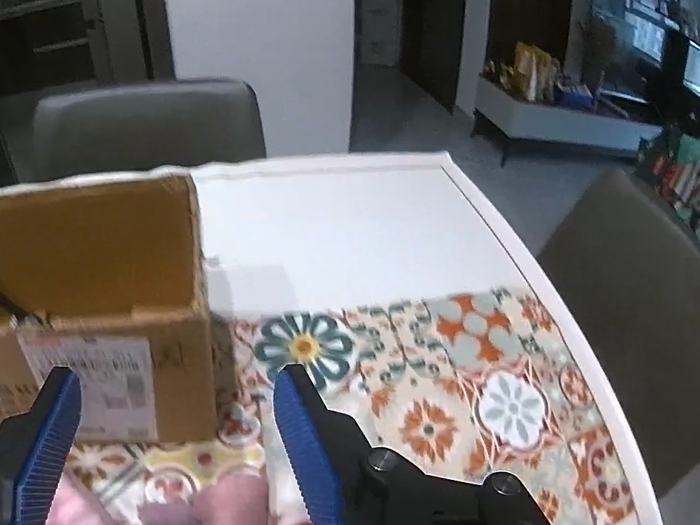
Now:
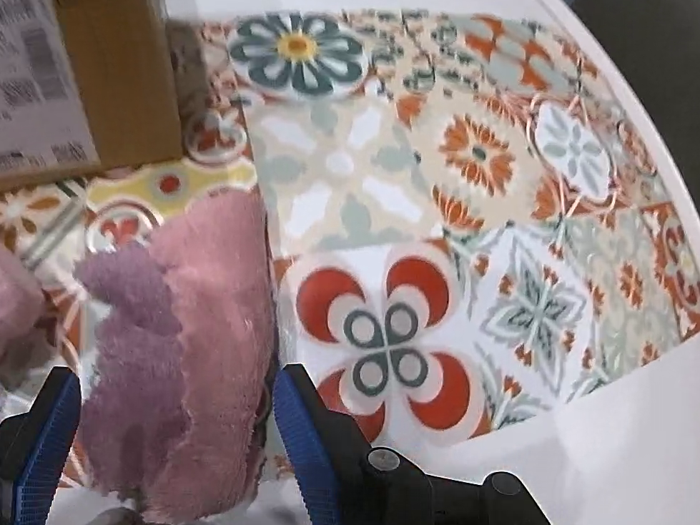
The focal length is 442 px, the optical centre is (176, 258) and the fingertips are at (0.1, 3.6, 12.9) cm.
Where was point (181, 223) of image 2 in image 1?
[212, 492]
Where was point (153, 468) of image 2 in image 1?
out of view
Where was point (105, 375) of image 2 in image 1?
out of view
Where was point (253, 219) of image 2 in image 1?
[260, 493]
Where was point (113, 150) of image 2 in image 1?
[168, 433]
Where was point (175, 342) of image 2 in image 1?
out of view
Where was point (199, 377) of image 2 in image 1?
out of view
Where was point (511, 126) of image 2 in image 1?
[460, 401]
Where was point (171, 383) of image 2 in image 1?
out of view
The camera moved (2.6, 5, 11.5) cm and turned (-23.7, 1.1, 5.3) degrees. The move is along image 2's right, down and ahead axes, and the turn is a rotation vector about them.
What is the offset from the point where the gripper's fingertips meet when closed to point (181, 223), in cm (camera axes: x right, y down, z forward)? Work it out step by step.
In image 1: (212, 492)
Lens distortion: too large to triangulate
Estimated depth ≈ 19.1 cm
Right of the camera = (x - centre x) * depth / focal length = (181 - 176) * 19.1 / 442 = 0.2 cm
Down from the camera = (y - centre y) * depth / focal length = (223 - 258) * 19.1 / 442 = -1.5 cm
From the fingertips = (right, down, depth) - fingertips = (0.2, -1.5, 19.1) - (0.1, 3.6, 12.9) = (0.1, -5.1, 6.2) cm
Between the fingers? no
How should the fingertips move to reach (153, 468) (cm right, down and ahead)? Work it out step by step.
In image 1: out of view, so can't triangulate
Estimated depth ≈ 13.7 cm
Right of the camera ≈ -0.8 cm
Down from the camera ≈ 7.1 cm
From the fingertips = (right, down, depth) - fingertips = (-0.8, 7.1, 13.7) - (0.1, 3.6, 12.9) = (-0.9, 3.5, 0.8) cm
Between the fingers? no
